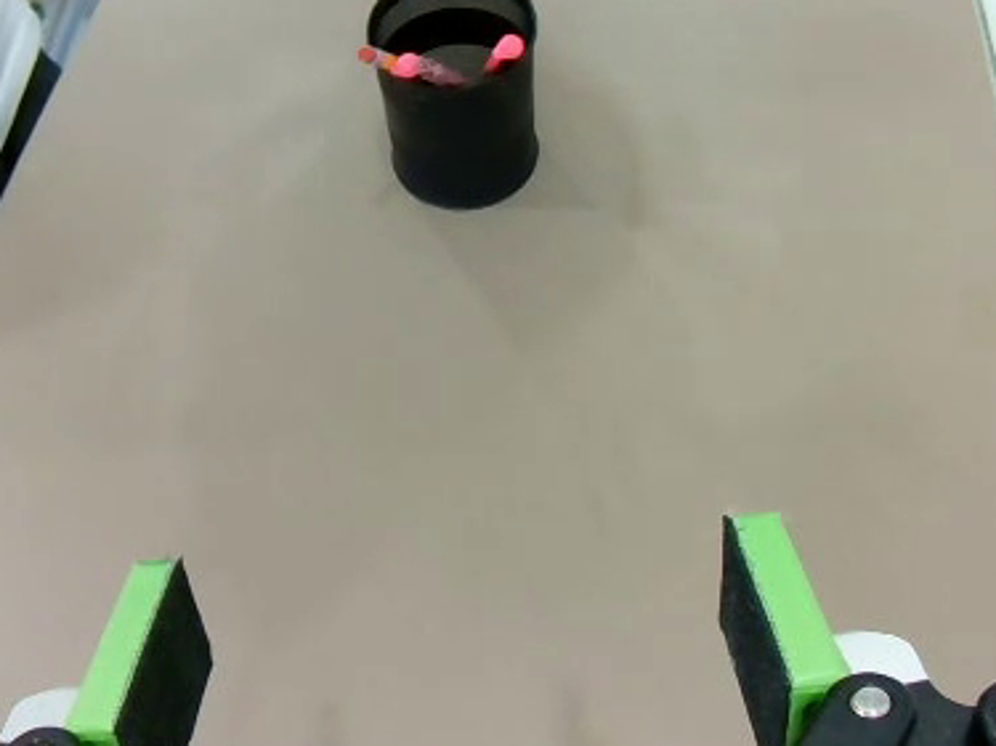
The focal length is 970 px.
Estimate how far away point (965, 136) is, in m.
0.518
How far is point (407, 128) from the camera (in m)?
0.471
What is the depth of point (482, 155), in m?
0.482
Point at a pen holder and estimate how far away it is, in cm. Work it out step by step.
Location: (460, 139)
Opposite edges: (382, 90), (533, 87)
Apparent span = √((533 − 382)² + (90 − 87)²) = 151 px
Actual span ≈ 7.3 cm
Distance from the camera = focal length × actual span ÷ apparent span = 970 × 7.3 ÷ 151 = 46.9 cm
